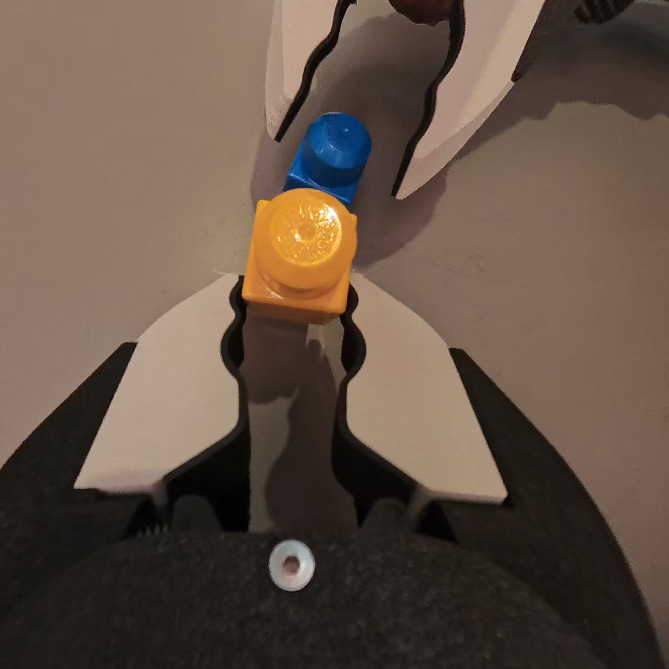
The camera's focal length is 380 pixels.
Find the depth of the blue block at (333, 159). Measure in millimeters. 148 mm.
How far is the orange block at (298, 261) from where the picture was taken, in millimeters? 90 mm.
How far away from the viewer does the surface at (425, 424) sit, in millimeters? 78 mm.
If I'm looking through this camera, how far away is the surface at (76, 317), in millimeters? 161 mm.
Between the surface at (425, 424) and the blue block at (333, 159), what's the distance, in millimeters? 115 mm.
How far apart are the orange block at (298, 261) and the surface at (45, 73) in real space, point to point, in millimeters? 199 mm.
